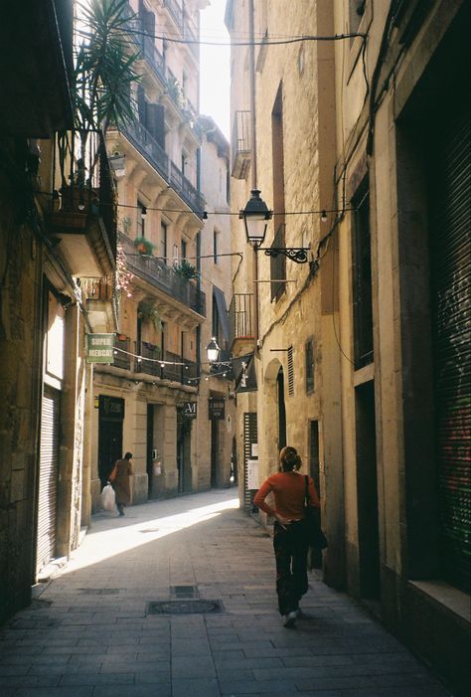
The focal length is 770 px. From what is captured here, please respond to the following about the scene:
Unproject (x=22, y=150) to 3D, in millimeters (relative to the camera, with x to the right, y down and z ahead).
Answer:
(-2083, -1933, 7492)

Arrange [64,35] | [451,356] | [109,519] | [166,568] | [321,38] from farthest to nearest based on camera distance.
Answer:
[109,519], [166,568], [321,38], [64,35], [451,356]

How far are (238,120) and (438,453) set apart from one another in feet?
59.3

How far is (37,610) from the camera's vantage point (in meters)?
7.82

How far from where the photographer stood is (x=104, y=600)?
8414 millimetres

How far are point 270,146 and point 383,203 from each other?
913cm

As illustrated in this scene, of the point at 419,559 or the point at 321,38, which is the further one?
the point at 321,38

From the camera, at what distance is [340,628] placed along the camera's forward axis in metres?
6.95

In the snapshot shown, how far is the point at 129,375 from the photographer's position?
24.7 m

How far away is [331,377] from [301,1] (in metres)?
5.68

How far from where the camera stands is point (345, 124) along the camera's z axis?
364 inches

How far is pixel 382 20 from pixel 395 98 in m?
1.06

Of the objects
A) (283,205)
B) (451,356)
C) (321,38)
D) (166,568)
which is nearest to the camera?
(451,356)

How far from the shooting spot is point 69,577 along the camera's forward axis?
32.9 ft

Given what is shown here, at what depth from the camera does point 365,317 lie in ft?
27.8

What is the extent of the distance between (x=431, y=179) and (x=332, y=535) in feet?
15.0

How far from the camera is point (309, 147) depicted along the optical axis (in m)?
10.6

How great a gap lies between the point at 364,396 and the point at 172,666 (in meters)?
3.79

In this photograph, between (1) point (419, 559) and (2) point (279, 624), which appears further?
(2) point (279, 624)

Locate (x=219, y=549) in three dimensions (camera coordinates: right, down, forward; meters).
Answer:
(-0.28, 3.39, 12.95)

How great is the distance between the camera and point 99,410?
76.5 feet

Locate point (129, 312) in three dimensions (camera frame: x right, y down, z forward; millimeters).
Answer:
(-3490, -1180, 25281)

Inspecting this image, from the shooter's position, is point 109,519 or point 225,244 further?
point 225,244
